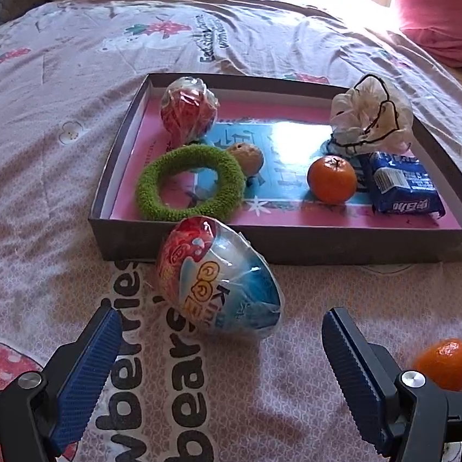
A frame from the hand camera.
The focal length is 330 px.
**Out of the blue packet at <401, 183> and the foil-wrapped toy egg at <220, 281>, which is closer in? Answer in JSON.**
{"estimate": "foil-wrapped toy egg"}

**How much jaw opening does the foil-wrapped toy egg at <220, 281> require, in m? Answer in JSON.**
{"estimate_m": 0.046}

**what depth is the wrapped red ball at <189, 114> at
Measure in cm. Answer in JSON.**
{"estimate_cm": 26.3}

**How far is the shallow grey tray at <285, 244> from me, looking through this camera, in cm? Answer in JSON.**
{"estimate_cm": 19.9}

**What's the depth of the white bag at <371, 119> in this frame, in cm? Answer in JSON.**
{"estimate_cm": 29.8}

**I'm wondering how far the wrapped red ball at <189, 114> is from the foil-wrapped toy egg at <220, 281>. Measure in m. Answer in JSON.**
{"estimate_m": 0.168}

